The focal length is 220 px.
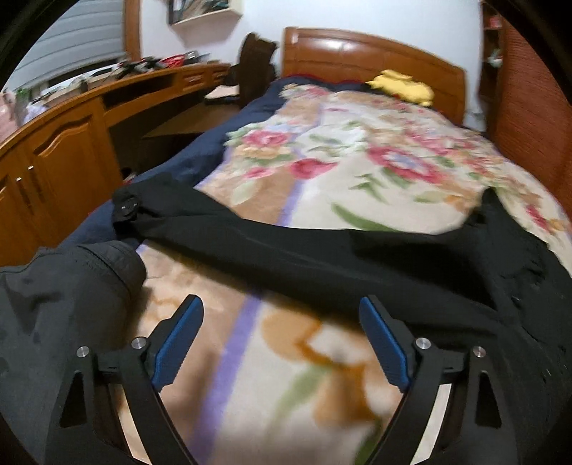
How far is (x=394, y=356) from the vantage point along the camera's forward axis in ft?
0.218

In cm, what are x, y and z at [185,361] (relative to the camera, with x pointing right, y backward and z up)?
(-6.6, -12.5, -8.3)

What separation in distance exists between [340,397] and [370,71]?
63.28 inches

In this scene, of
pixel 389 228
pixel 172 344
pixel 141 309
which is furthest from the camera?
pixel 389 228

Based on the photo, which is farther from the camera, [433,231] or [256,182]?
[256,182]

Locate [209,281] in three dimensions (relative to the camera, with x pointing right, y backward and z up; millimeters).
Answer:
(-60, -175, -34)

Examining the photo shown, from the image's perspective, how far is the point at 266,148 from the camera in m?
0.388

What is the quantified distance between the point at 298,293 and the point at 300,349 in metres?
0.040

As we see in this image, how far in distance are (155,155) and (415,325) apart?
1075 mm

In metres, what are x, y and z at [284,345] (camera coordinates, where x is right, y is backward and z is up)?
(0.002, -0.138, -0.071)

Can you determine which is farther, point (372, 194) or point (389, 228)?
point (372, 194)

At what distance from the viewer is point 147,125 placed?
2.624 feet

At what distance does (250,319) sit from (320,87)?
4.220ft

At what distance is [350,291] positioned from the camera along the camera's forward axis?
0.142 m

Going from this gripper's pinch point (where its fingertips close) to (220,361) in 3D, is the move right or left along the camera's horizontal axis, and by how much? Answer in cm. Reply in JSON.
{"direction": "left", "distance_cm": 4.1}

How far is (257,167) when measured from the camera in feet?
1.052

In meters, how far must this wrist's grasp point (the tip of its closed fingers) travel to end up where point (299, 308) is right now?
0.035

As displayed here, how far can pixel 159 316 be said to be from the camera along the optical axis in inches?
5.87

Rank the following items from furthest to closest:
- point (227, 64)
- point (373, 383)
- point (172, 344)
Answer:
point (227, 64) > point (373, 383) > point (172, 344)

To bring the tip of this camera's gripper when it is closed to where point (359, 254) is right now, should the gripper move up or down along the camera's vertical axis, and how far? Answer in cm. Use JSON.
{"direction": "up", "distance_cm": 2.3}

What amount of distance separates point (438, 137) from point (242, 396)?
3.122ft

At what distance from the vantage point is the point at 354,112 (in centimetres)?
70.6

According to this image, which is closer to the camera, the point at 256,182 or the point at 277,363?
the point at 277,363

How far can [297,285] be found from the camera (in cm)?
15.3

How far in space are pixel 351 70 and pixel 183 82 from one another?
102.9cm

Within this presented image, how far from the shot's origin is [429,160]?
0.405 m

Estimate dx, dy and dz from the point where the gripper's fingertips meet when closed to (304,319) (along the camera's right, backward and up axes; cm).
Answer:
(1.7, -2.1, -2.2)
